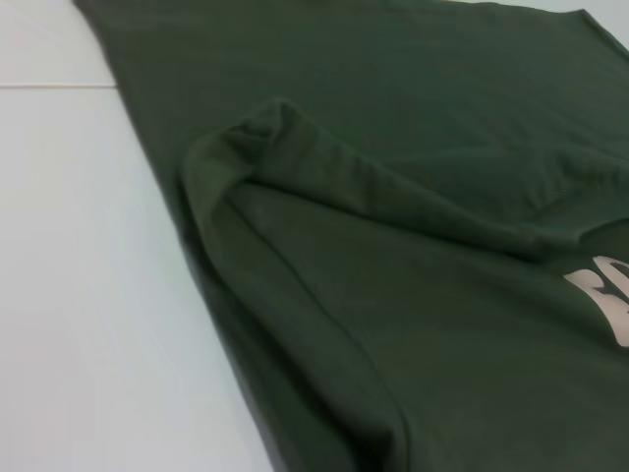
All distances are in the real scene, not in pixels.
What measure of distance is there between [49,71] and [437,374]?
0.247m

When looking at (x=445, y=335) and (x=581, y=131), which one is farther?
(x=581, y=131)

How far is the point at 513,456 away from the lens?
0.745 feet

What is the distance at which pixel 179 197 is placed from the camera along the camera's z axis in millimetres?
277

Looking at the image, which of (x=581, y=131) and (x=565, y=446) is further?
(x=581, y=131)

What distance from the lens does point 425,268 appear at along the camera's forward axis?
289 mm

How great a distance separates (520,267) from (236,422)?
0.173 meters

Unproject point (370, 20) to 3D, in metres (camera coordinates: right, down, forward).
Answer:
(0.048, -0.170, 0.465)

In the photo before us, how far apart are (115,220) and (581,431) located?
0.697 ft

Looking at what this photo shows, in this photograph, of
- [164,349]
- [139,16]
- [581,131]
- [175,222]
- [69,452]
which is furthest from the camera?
[581,131]

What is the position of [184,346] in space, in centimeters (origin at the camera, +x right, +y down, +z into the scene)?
(-4.6, 4.0, 22.6)

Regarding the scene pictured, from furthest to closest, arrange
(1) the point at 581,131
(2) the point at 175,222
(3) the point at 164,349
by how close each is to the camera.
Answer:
(1) the point at 581,131, (2) the point at 175,222, (3) the point at 164,349

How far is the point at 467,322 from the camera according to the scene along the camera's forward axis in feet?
0.885

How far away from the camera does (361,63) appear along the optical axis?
0.416m

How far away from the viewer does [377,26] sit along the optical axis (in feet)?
1.517

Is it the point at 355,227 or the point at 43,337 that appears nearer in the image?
the point at 43,337

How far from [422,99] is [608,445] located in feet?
0.799

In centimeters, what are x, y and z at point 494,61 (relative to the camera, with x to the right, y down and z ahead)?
(14.9, -14.2, 48.0)

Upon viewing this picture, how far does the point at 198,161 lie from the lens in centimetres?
28.2

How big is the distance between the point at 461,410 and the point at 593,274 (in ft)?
0.445

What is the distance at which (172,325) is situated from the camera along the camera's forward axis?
0.231m

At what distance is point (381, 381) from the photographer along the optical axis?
230 mm

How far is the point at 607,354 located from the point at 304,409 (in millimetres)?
155
